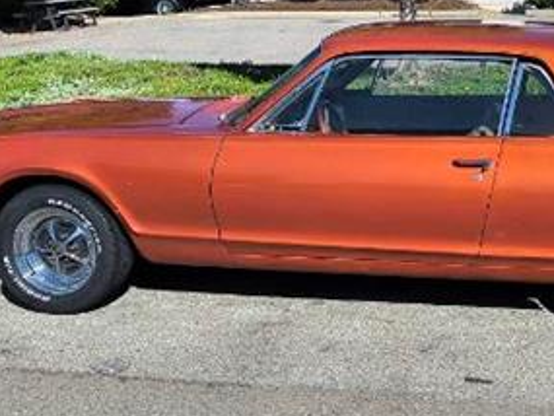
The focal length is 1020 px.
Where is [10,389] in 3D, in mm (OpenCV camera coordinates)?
(-1098, 759, 4379)

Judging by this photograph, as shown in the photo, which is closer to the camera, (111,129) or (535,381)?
(535,381)

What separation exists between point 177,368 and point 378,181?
120 cm

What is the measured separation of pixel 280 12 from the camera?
105 feet

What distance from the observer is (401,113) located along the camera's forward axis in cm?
504

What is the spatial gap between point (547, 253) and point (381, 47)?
1.23m

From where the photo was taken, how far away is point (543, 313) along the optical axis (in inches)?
194

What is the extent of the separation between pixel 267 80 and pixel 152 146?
7848 mm

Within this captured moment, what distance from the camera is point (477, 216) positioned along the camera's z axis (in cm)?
448

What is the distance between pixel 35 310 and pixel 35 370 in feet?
2.59

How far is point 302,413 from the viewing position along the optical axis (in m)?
3.99

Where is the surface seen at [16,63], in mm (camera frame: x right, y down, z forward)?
(-3496, -1955, 14445)

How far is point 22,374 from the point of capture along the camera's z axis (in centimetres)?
453

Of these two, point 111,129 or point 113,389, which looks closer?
point 113,389

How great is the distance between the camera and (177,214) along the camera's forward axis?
492cm

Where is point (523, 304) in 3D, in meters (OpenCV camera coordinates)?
(1.25, 0.49, 5.07)

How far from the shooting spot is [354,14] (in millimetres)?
30623

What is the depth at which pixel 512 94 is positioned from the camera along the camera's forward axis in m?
4.56

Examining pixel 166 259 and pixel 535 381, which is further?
pixel 166 259

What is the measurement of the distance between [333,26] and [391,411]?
22781 mm

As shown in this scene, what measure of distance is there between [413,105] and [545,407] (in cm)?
180
